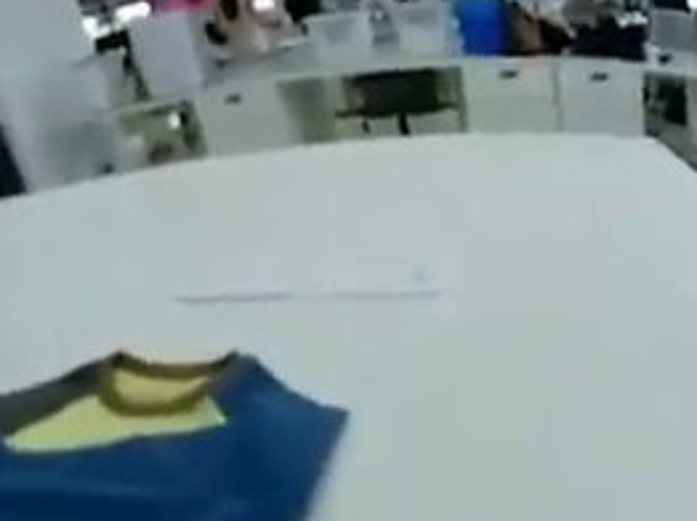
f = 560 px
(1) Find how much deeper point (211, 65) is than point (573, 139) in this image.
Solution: roughly 1664 mm
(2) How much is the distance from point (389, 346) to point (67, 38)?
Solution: roughly 3388 mm
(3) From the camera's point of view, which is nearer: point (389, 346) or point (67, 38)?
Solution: point (389, 346)
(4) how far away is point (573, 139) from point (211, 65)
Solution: roughly 2109 mm
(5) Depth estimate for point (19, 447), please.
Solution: roughly 388 mm
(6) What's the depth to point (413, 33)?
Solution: roughly 2351 mm
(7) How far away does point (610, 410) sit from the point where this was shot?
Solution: roughly 377 mm
